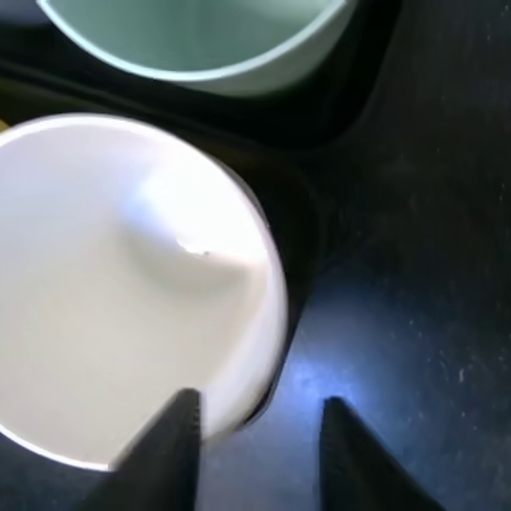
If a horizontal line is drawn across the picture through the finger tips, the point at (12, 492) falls below it.
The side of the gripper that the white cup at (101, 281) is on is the left.
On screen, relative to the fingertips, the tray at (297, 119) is higher.
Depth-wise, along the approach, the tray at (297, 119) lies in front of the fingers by 95 mm.
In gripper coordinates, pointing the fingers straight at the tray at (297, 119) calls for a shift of 10 mm to the right and 40 mm up.
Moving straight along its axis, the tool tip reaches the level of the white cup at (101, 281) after 42 mm.
